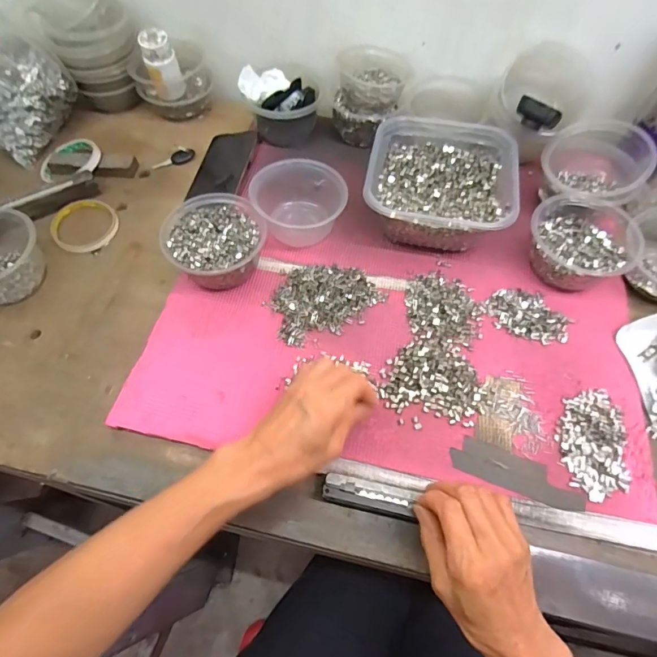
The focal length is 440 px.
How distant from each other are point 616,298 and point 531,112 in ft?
0.79

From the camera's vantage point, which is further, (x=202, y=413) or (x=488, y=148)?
(x=488, y=148)

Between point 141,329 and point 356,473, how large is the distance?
0.28 metres

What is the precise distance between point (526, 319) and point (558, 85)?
0.34 meters

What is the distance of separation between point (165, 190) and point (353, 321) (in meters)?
0.34

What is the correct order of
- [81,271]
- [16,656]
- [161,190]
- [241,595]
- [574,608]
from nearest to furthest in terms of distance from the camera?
[16,656] < [574,608] < [81,271] < [161,190] < [241,595]

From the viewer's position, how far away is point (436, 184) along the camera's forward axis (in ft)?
1.85

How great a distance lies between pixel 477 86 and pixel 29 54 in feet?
2.10

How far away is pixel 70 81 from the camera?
63.8 centimetres

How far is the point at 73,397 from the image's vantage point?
18.05 inches

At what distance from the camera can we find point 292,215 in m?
0.57

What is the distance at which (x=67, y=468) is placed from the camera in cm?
42.5

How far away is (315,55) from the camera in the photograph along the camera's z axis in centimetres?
63.2

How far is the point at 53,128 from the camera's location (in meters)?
0.65

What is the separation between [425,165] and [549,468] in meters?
0.39

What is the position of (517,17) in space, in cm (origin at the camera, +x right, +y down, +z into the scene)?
(24.8, -40.8, 57.4)

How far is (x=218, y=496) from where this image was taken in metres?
0.32

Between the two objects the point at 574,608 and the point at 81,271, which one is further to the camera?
the point at 81,271

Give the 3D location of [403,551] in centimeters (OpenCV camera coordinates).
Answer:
(6.7, 19.8, 38.9)

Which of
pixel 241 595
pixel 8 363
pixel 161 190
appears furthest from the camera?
pixel 241 595

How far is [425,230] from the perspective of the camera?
506mm

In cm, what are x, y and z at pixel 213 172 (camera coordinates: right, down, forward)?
(-19.7, -26.6, 74.9)

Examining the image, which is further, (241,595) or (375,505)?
(241,595)
